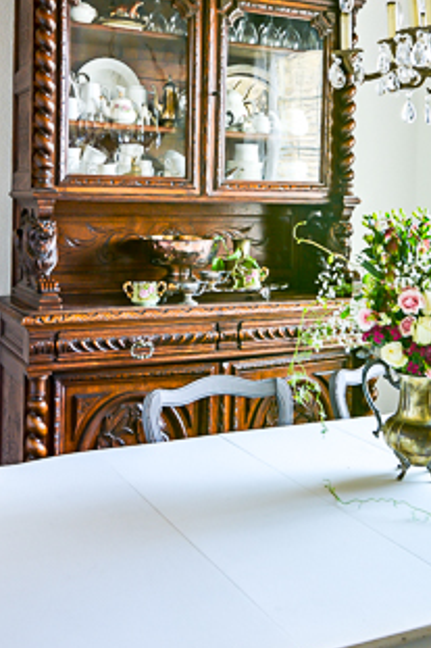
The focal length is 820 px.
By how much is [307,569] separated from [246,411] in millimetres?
1536

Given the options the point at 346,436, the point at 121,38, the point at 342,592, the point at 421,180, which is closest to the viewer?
the point at 342,592

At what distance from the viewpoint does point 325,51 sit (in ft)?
10.2

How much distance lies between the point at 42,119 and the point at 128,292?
26.0 inches

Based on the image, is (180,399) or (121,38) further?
(121,38)

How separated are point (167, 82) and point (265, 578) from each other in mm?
1958

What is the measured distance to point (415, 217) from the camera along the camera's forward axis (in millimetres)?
1808

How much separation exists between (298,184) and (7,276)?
1.15m

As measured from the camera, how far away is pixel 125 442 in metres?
2.81

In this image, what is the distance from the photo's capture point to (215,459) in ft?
6.53

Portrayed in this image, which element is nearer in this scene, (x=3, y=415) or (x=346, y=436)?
(x=346, y=436)

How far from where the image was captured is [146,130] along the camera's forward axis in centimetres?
286

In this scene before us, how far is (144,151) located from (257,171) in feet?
1.46

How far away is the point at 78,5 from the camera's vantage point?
2675 millimetres

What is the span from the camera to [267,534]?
5.14 ft

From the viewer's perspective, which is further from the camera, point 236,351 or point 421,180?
point 421,180

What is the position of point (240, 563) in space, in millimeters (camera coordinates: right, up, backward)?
(45, -404, -1461)

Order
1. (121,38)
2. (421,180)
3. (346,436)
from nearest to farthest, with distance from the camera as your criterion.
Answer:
(346,436), (121,38), (421,180)

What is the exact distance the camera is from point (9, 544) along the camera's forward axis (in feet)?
5.04

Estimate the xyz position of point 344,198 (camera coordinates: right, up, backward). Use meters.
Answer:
(0.51, 0.49, -3.16)

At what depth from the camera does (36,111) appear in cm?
262

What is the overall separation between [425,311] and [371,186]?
2135 millimetres

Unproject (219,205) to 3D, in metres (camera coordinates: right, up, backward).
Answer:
(0.02, 0.48, -3.27)
